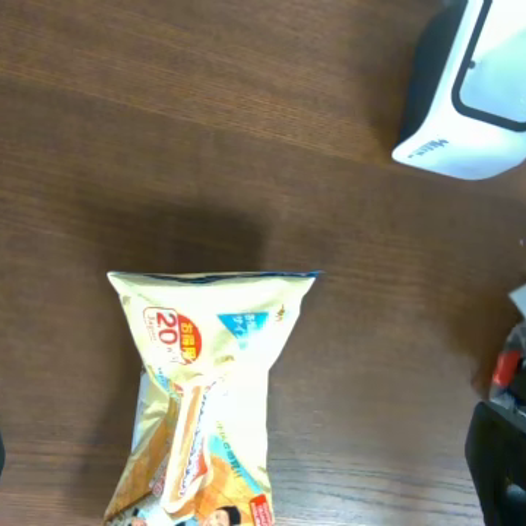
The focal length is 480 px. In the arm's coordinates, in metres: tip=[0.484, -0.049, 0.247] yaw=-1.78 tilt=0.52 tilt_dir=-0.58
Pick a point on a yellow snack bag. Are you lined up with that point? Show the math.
Yellow snack bag: pixel (212, 320)
Spot straight below the gripper: (170, 329)
Error right in the image ≈ 0.025 m
Error up in the image ≈ 0.004 m
Image right, in the arm's axes = (cos(yaw), sin(yaw)) = (cos(-1.78), sin(-1.78)) = (-0.208, -0.978)
Image up, in the arm's axes = (-sin(yaw), cos(yaw)) = (0.978, -0.208)
Move = error right × image right + error up × image up = 0.025 × (-0.208, -0.978) + 0.004 × (0.978, -0.208) = (-0.001, -0.025) m
Goal = tip + move = (0.484, -0.049) + (-0.001, -0.025) = (0.483, -0.074) m
Length of the move = √((-0.001)² + (-0.025)²) = 0.025 m
Lined up (within 0.02 m)? 0.025 ≥ 0.02, so no
